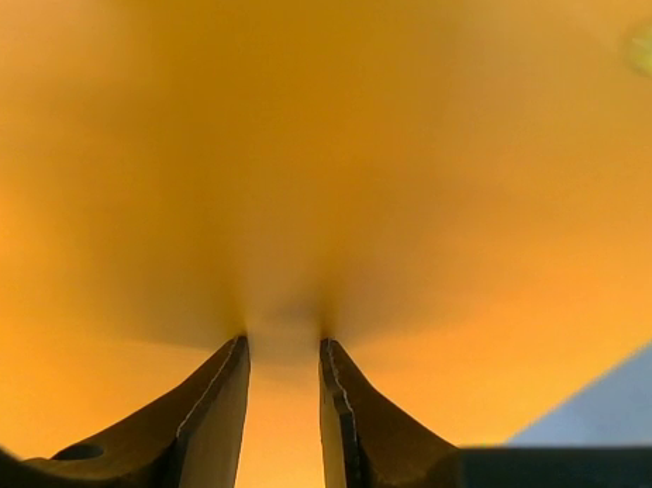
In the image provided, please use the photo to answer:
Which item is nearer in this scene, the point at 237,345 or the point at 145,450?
the point at 145,450

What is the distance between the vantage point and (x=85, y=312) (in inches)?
4.97

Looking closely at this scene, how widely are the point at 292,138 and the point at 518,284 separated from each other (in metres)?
0.068

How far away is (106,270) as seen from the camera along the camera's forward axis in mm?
117

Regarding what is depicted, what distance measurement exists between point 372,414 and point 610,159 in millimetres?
67

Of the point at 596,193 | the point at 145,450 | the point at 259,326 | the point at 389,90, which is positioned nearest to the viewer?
the point at 145,450

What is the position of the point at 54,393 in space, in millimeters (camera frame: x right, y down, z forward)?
(-75, 41, 147)

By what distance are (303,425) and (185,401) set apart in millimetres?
86

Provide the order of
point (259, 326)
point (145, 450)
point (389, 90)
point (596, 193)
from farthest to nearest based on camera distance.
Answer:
point (259, 326) → point (596, 193) → point (389, 90) → point (145, 450)

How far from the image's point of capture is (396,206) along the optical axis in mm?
111

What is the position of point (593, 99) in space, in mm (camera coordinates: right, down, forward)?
(46, -25, 99)

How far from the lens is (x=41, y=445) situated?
0.540 ft

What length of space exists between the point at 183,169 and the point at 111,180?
0.045 ft

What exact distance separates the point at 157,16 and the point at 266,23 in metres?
0.016

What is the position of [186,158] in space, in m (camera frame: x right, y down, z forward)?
(-0.025, -0.015, 0.099)

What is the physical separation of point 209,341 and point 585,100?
0.320 ft

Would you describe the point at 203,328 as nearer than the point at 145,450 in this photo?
No

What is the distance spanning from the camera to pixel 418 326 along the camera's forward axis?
0.140m

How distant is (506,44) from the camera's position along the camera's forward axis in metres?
0.090

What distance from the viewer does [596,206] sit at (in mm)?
117

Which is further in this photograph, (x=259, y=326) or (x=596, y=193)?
(x=259, y=326)

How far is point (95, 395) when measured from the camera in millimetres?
150

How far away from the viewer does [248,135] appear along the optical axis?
97 millimetres
